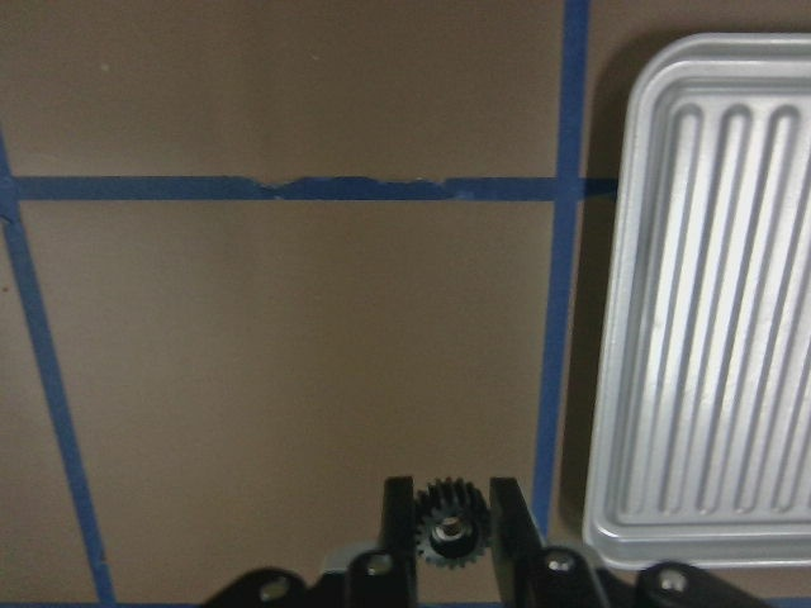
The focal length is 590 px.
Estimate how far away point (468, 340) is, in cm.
27.5
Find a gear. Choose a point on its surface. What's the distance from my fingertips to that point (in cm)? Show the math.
Where the fingertips would meet: pixel (452, 520), depth ≈ 16.0 cm
Gear: pixel (451, 512), depth ≈ 15.3 cm
Forward = object depth − fingertip depth = 15.3 − 16.0 = -0.7 cm
Right of the fingertips ≈ -0.1 cm
Down from the fingertips ≈ -0.5 cm
Distance = √(forward² + right² + down²) = √((-0.7)² + (-0.1)² + (-0.5)²) = 0.9 cm
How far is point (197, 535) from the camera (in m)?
0.314
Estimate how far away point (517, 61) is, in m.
0.232
